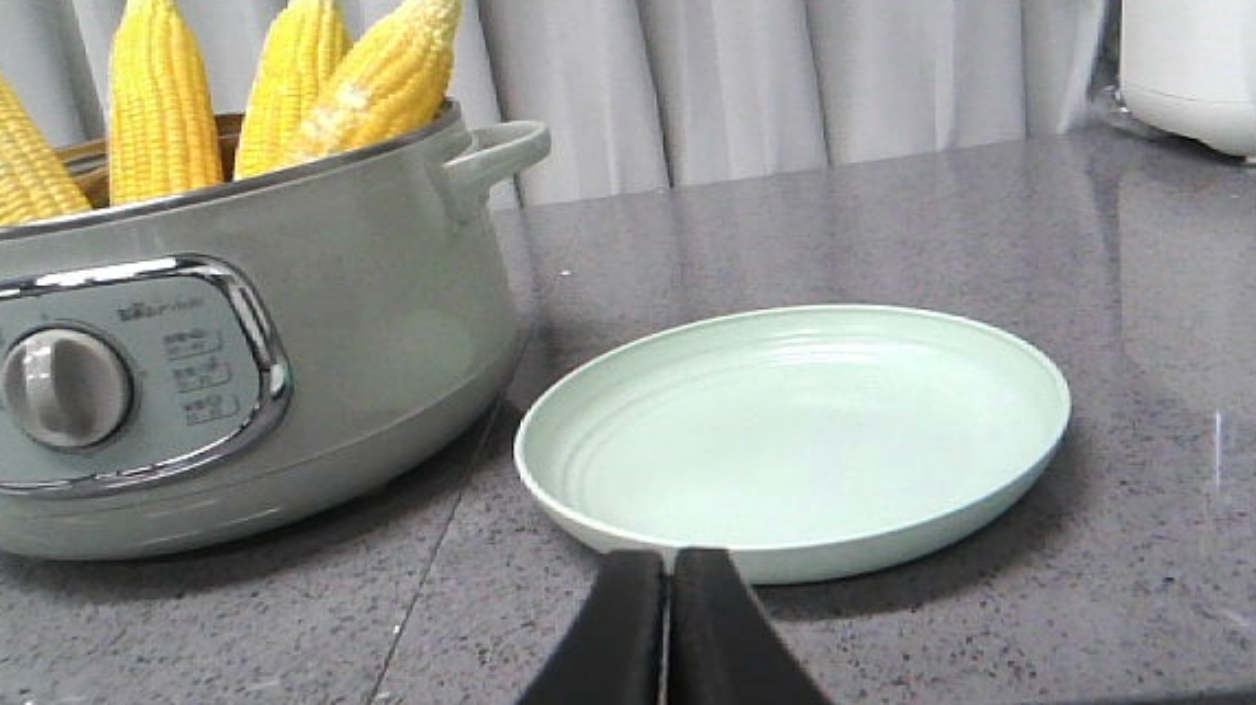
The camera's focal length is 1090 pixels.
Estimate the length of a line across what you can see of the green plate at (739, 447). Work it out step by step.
True span ≈ 18.4 cm
Edges: (514, 459), (1065, 430)
Span in pixels = sqrt((1065 - 514)^2 + (459 - 430)^2) = 552 px
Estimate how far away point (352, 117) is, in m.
0.442
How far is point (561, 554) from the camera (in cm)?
37.7
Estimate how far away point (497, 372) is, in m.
0.462
